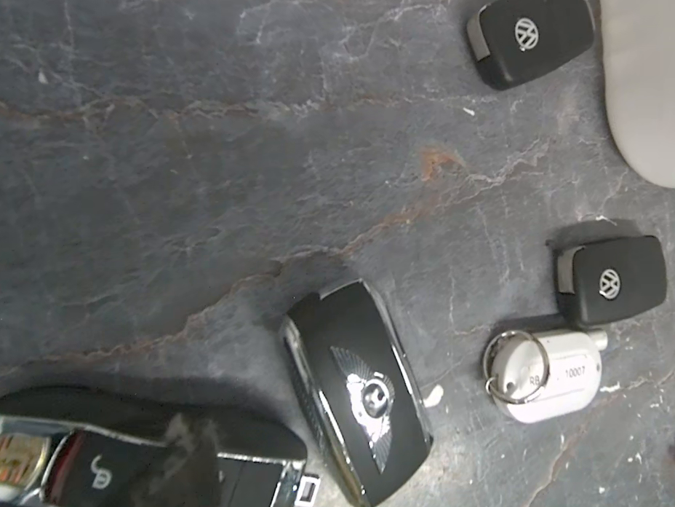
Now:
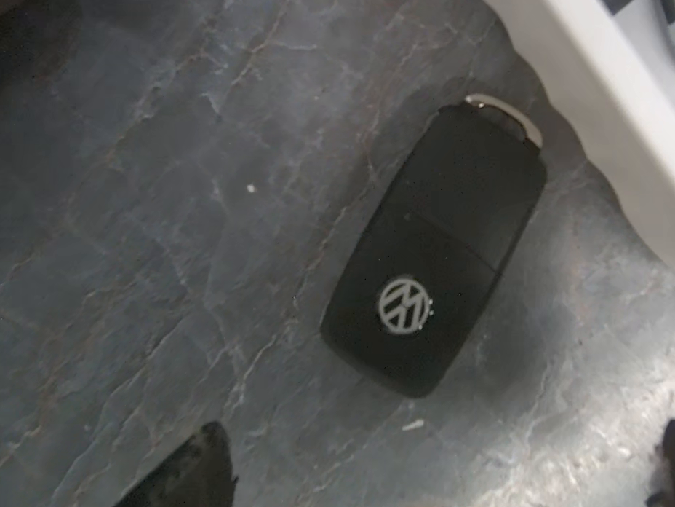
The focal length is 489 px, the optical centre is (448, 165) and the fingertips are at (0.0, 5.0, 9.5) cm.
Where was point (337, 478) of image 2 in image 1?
[419, 103]
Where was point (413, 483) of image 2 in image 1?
[453, 139]
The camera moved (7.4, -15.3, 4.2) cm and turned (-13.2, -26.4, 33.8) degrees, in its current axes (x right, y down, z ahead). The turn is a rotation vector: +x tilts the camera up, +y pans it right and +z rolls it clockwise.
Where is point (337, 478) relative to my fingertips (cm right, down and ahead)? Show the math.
In image 1: (419, 103)
Lens distortion: small
Without the rotation = (419, 103) rotated by (13.2, 26.4, -33.8) degrees = (576, -60)
Parallax in y = -60 − 478 = -538 px
Pixels from centre = -60 − 165 = -225 px
Depth = (focal length × move down − pixels from centre × move ahead) / parallax = (489 × (-15.3) − (-225) × 4.2) / (-538) = (-7481.7 − (-945)) / (-538) = -6536.7 / (-538) = 12.2 cm
Right of the camera ≈ -2.8 cm
Down from the camera ≈ 7.3 cm
Offset = (right, down, depth) − fingertips = (-2.8, 7.3, 12.2) − (0.0, 5.0, 9.5) = (-2.8, 2.3, 2.7) cm
Between the fingers? no
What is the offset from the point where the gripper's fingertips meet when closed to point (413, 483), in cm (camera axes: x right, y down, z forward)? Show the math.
In image 1: (453, 139)
Lens distortion: small
Without the rotation = (453, 139) rotated by (13.2, 26.4, -33.8) degrees = (633, -52)
Parallax in y = -52 − 483 = -535 px
Pixels from centre = -52 − 165 = -217 px
Depth = (focal length × move down − pixels from centre × move ahead) / parallax = (489 × (-15.3) − (-217) × 4.2) / (-535) = (-7481.7 − (-911.4)) / (-535) = -6570.3 / (-535) = 12.3 cm
Right of the camera ≈ -0.9 cm
Down from the camera ≈ 7.5 cm
Offset = (right, down, depth) − fingertips = (-0.9, 7.5, 12.3) − (0.0, 5.0, 9.5) = (-0.9, 2.5, 2.8) cm
Between the fingers? no
